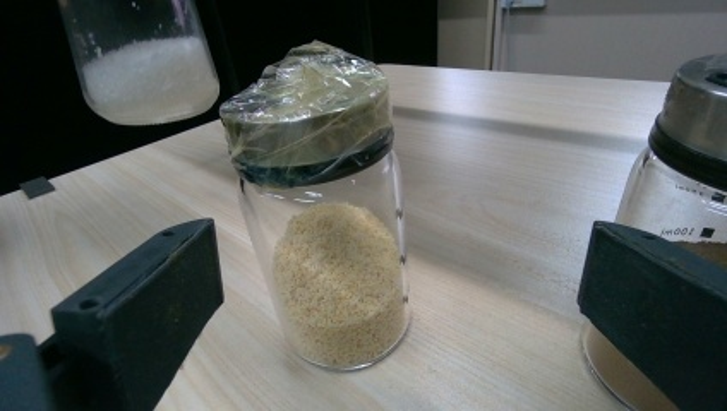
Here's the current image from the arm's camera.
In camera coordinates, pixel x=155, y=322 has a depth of 6 cm.
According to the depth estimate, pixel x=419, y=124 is 39 cm from the camera.
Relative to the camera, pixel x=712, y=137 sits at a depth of 9 cm.
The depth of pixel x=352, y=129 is 11 cm.
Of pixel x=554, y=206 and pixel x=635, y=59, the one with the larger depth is pixel x=635, y=59.
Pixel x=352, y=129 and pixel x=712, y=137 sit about 9 cm from each other.
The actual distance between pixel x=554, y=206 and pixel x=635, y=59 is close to 150 cm.
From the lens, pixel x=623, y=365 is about 12 cm away.
